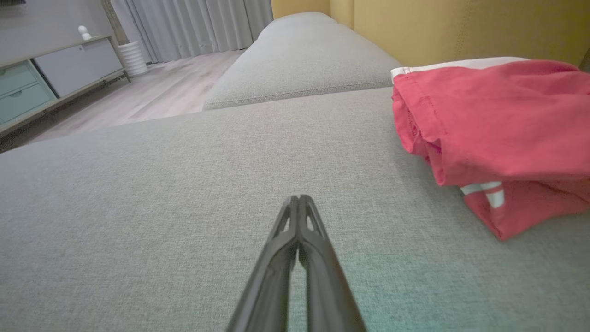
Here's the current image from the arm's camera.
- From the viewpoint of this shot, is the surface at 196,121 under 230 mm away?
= no
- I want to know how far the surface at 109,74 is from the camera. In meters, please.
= 2.333
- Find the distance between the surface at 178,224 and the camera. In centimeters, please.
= 18.3
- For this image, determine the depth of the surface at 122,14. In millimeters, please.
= 2850
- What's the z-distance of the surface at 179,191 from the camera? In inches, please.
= 8.4
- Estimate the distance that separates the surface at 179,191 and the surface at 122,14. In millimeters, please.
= 4088
